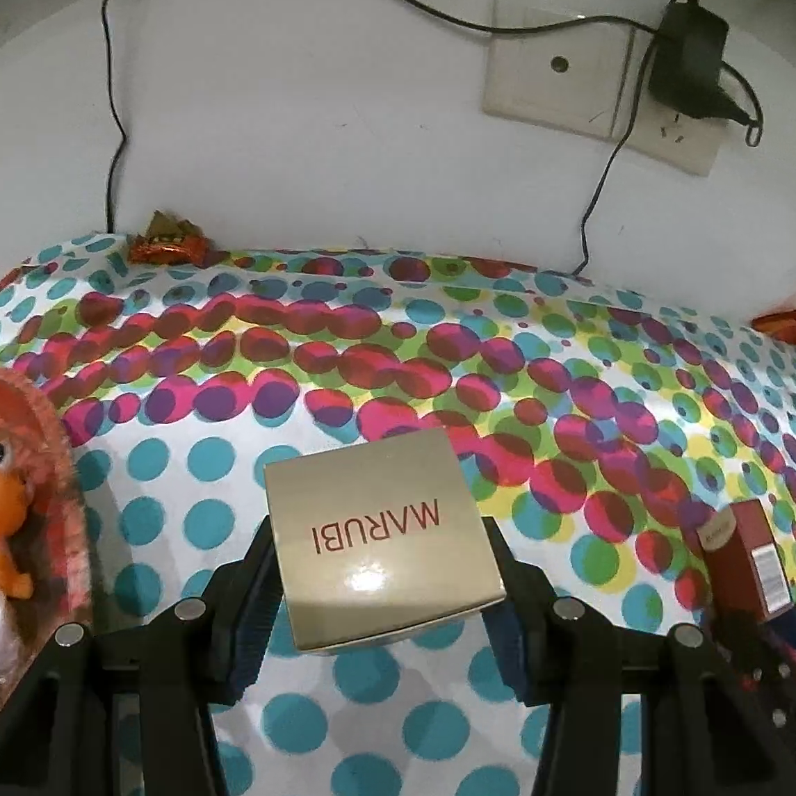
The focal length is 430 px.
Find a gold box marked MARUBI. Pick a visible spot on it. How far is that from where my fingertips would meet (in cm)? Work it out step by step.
Where the fingertips would meet: at (379, 529), depth ≈ 13.1 cm
Gold box marked MARUBI: at (382, 537), depth ≈ 8.4 cm
Ahead = object depth − fingertip depth = 8.4 − 13.1 = -4.7 cm
Right of the fingertips ≈ 0.1 cm
Down from the fingertips ≈ -1.1 cm
Total distance = √(ahead² + right² + down²) = √((-4.7)² + 0.1² + (-1.1)²) = 4.8 cm
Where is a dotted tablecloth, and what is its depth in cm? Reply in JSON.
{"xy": [313, 377], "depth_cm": 22.3}
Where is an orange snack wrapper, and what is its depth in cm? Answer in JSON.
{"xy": [170, 247], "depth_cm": 28.0}
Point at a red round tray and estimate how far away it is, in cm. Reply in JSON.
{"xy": [59, 433], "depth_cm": 15.0}
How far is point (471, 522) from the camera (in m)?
0.086
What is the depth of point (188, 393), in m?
0.214
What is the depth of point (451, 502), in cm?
8.8
